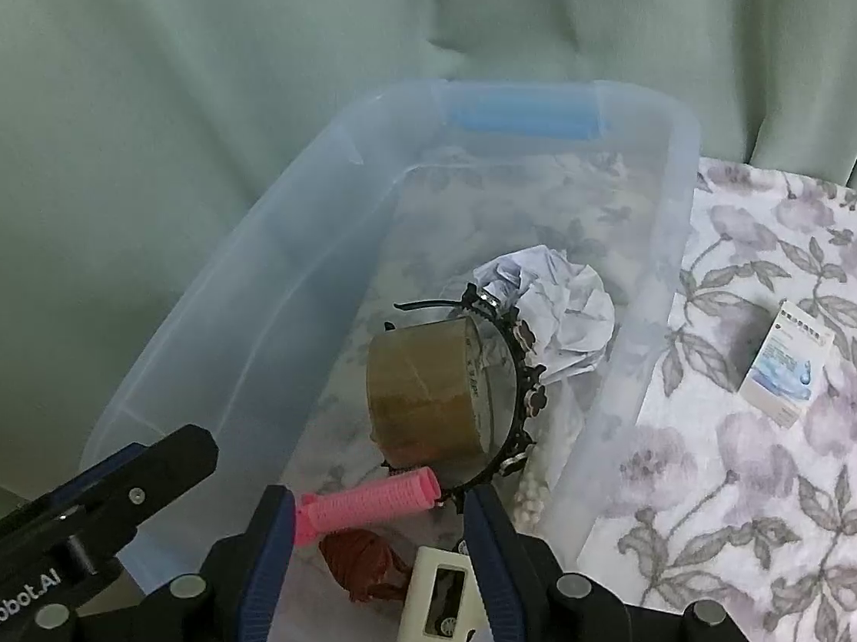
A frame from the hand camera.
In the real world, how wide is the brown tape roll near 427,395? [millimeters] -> ~64 millimeters
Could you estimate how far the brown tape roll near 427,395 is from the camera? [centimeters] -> ~24.2 centimeters
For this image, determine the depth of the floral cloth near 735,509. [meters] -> ~0.206 meters
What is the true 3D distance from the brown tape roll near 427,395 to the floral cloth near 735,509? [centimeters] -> ~19.6 centimeters
